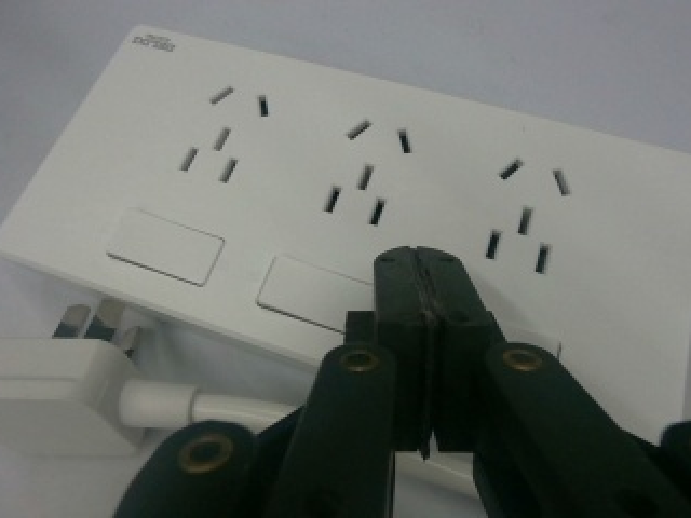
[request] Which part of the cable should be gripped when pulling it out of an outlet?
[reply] The plug body, not the cord
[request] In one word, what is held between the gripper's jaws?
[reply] Nothing
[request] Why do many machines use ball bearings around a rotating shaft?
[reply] They reduce friction so the shaft can turn smoothly while supporting a load.
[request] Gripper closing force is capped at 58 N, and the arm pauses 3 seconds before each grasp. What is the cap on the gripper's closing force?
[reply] 58 N
[request] Pick the nearer of point column 385, row 197 and point column 137, row 50.
[reply] Point column 385, row 197.
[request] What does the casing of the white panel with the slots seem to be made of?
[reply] It seems to be made of smooth, hard plastic.
[request] What's the spatial distance between the plug at column 33, row 393 and the power strip at column 586, row 216?
[reply] Roughly 5.3 inches.
[request] Depth estimate for point column 48, row 292, please.
[reply] Roughly 6.0 inches.
